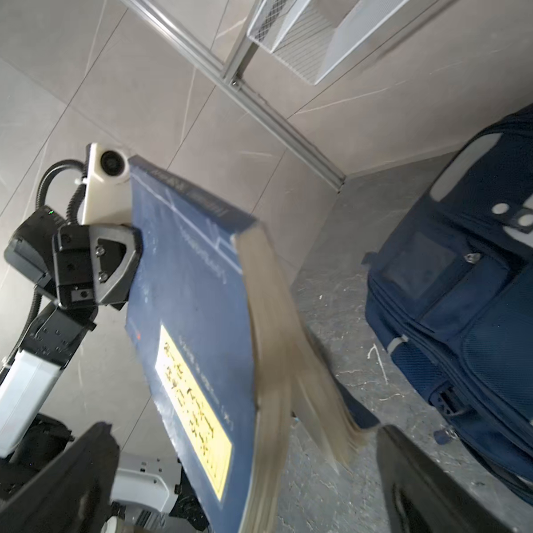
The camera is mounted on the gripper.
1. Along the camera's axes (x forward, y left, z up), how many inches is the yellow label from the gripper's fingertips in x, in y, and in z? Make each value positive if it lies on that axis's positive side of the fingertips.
(1.2, 0.8, -0.6)
